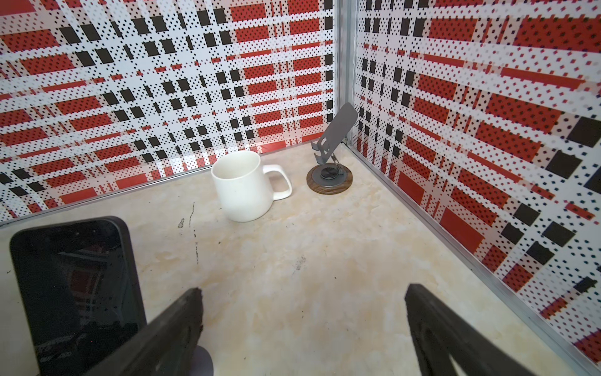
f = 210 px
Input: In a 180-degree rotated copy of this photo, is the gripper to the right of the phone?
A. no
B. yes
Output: A
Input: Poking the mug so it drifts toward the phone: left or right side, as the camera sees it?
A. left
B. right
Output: B
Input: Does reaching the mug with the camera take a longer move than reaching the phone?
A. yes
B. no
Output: A
